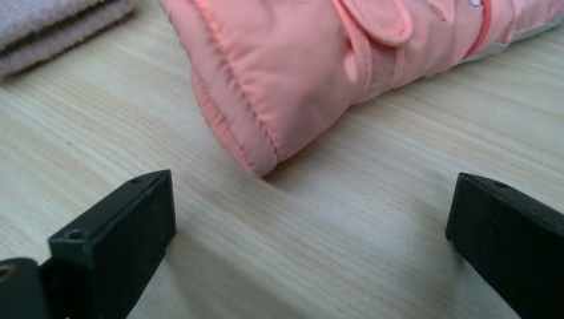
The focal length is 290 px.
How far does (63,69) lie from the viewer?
5.25 inches

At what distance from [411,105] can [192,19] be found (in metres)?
0.09

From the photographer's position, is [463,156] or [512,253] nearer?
[512,253]

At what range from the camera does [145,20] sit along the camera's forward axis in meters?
0.15

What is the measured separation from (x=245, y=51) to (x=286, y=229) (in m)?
0.06

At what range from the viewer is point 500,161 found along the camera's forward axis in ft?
0.36

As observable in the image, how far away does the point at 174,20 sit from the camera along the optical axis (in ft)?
0.25

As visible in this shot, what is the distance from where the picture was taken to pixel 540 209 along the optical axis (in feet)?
0.21

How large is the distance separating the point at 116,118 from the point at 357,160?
0.10 meters

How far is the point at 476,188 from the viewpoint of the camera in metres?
0.07

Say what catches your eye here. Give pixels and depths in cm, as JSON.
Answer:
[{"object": "pink glove", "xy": [313, 73], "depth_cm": 8.2}]

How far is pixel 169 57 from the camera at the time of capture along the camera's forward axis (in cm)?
13.6

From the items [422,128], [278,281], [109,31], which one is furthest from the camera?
[109,31]

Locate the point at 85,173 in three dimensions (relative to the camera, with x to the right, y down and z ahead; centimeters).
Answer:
(-7.5, 0.5, 11.0)

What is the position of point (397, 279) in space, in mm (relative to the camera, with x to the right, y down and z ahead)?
(38, 39, 93)

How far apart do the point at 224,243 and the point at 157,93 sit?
73 millimetres

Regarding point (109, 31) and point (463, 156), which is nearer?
point (463, 156)

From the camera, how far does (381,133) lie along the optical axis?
0.384 ft
